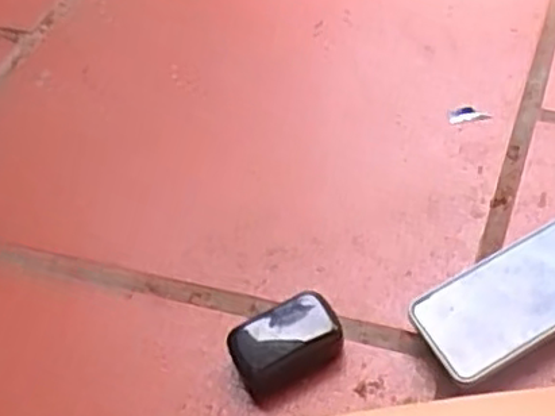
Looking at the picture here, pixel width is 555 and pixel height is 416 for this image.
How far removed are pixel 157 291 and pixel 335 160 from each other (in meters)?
0.184

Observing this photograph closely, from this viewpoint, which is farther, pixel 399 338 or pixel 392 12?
pixel 392 12

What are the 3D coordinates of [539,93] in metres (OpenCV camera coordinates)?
(0.239, -0.106, 0.712)

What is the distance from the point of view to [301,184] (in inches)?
27.49

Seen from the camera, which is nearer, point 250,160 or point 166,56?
point 250,160

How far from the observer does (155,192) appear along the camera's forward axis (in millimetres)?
734

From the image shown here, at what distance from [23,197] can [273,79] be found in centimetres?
24.6

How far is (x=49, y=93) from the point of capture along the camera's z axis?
852 millimetres

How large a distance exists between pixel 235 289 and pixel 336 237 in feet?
0.291

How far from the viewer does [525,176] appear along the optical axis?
2.148ft

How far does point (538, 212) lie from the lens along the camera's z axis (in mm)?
630

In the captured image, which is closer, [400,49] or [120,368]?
[120,368]

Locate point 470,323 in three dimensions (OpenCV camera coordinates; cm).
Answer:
(13.6, 8.2, 55.5)

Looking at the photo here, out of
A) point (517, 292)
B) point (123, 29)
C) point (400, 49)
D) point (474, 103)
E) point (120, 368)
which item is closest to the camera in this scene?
point (517, 292)

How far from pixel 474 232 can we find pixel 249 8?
38.6 centimetres

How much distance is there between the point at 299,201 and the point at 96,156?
205mm

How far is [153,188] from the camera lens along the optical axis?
0.737 meters

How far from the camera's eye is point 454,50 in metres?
0.769

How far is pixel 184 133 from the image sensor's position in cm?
77.9

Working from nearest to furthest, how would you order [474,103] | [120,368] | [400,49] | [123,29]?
1. [120,368]
2. [474,103]
3. [400,49]
4. [123,29]

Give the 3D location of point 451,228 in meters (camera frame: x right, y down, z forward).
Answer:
(0.140, 0.017, 0.634)

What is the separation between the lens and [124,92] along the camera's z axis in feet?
2.729

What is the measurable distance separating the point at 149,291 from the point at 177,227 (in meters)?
0.063
